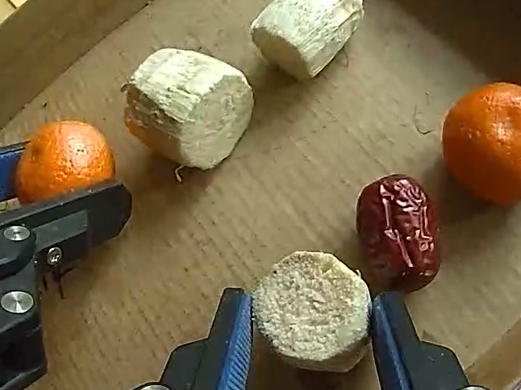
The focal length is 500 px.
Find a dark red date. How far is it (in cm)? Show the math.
Position in the image: (395, 213)
Edge pixels: (381, 178), (418, 289)
Span in pixels = √((418 − 381)² + (289 − 178)²) = 117 px
Real span ≈ 3.0 cm
Depth = focal length × real span ÷ span in pixels = 500 × 3.0 ÷ 117 = 12.8 cm
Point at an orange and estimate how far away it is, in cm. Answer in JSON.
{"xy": [498, 133], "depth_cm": 11.9}
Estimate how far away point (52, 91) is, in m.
0.197
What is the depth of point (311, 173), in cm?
15.2
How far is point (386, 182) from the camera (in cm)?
12.8
